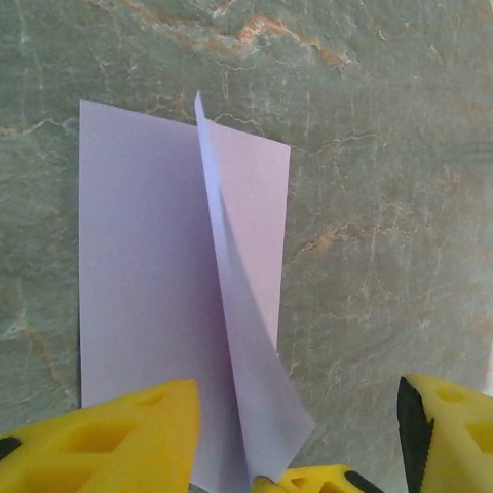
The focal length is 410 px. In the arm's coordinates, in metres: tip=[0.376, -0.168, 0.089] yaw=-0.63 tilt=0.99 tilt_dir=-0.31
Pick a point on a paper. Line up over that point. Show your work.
Paper: pixel (146, 258)
Spot straight below the gripper: (118, 328)
Error right in the picture ≈ 0.013 m
Error up in the picture ≈ 0.022 m
Picture right, in the arm's axes = (cos(yaw), sin(yaw)) = (cos(-0.63), sin(-0.63)) = (0.808, -0.589)
Picture up, in the arm's axes = (-sin(yaw), cos(yaw)) = (0.589, 0.808)
Move = error right × picture right + error up × picture up = 0.013 × (0.808, -0.589) + 0.022 × (0.589, 0.808) = (0.023, 0.010) m
New position = tip + move = (0.376, -0.168) + (0.023, 0.010) = (0.399, -0.158) m
Distance to move = √(0.023² + 0.010²) = 0.025 m
Lined up to begin with (within 0.02 m)? 0.025 ≥ 0.02, so no
